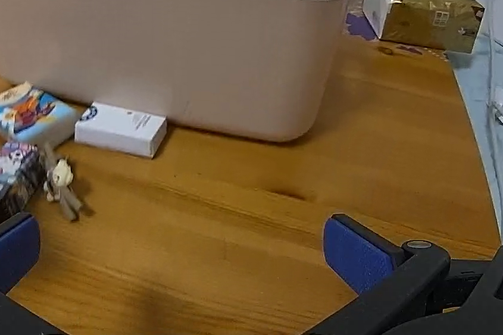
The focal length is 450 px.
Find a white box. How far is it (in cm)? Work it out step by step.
Pixel: (121, 128)
Endpoints: (77, 120), (163, 139)
Size in pixels = √((163 - 77)² + (139 - 120)²) = 88 px
Real size ≈ 6.3 cm
Depth = focal length × real size / size in pixels = 450 × 6.3 / 88 = 32.2 cm
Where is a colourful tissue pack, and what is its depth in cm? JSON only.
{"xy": [30, 113], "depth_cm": 30.1}
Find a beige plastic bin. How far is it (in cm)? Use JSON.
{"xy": [168, 48], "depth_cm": 28.1}
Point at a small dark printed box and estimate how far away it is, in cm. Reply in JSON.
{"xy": [8, 182], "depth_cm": 24.6}
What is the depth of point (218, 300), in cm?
21.5
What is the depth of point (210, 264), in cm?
23.5
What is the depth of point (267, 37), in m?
0.258
